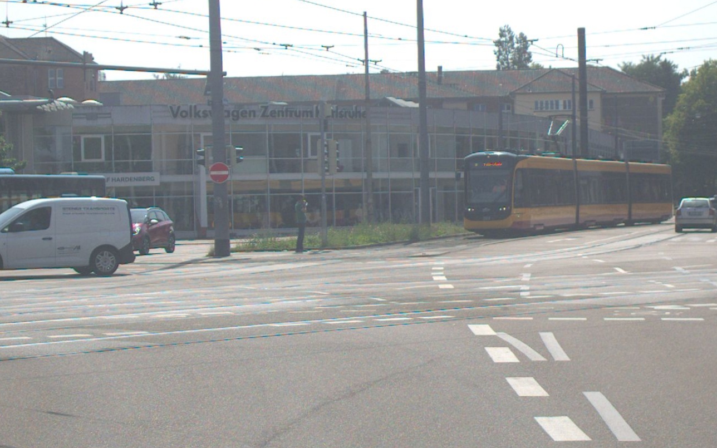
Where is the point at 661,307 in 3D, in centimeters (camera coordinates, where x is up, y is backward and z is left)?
(-111, -2558, -406)

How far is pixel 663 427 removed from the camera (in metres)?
13.6

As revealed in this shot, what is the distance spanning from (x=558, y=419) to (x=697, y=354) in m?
5.55

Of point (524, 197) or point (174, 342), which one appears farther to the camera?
point (524, 197)

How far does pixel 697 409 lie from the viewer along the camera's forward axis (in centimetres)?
1470

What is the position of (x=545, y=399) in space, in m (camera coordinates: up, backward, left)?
(-1.40, -15.23, -1.49)

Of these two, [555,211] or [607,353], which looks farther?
[555,211]

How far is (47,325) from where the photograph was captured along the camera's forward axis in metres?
24.2

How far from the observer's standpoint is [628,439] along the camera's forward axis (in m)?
12.8

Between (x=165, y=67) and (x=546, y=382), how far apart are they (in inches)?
1593

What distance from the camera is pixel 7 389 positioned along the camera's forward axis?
1612 centimetres

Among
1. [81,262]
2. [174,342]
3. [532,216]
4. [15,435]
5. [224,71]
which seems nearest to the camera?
[15,435]

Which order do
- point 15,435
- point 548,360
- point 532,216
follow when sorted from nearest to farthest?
1. point 15,435
2. point 548,360
3. point 532,216

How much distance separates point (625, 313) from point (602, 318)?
0.99m

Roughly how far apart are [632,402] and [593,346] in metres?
4.57

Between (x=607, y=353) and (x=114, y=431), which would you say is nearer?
(x=114, y=431)

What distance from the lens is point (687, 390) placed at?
15977 mm

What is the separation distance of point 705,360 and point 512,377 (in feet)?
7.71

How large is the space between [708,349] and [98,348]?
20.8ft

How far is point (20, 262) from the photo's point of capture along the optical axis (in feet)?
140

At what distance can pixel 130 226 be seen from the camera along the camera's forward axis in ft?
143

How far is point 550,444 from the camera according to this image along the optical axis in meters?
12.7

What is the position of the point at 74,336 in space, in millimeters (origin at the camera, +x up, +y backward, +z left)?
(-1288, -21794, 3256)
